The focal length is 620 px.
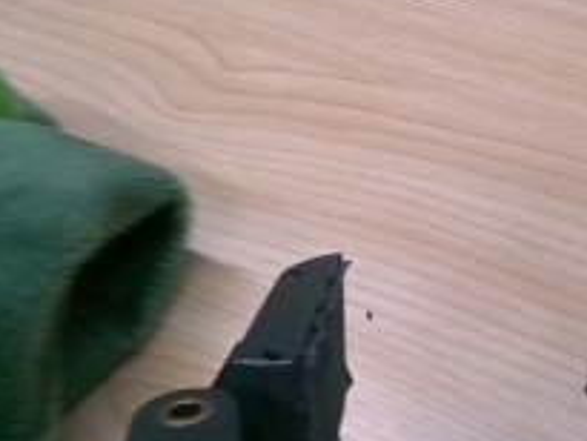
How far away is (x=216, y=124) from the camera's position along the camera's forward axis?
228 mm

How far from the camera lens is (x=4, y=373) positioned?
0.462 ft

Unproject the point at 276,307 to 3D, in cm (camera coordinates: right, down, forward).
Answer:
(-0.2, 1.2, 8.7)

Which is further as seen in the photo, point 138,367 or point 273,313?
point 138,367

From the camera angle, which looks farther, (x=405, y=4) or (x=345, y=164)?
(x=405, y=4)

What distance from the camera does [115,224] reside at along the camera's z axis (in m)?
0.156

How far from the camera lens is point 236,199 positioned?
20.3cm

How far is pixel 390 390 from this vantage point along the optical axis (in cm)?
15.0

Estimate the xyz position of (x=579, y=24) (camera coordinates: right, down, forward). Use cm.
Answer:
(10.5, -7.3, 21.9)

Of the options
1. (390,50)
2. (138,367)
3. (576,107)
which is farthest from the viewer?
(390,50)

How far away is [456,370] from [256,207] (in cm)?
8.3

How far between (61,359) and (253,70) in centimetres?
12.7

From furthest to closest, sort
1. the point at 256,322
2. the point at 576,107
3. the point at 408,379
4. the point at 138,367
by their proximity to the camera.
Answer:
the point at 576,107
the point at 138,367
the point at 408,379
the point at 256,322

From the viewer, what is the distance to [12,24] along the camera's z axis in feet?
0.976

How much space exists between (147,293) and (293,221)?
0.151ft

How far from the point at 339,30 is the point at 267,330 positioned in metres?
0.189

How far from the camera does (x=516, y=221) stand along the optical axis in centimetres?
17.2

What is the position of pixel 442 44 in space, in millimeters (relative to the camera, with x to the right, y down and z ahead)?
(55, -65, 229)

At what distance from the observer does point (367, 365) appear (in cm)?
15.6

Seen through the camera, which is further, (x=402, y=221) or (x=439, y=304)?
(x=402, y=221)

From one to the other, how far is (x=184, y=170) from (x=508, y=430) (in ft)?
0.438

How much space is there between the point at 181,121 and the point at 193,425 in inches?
6.95

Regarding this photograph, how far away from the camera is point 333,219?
0.619 ft
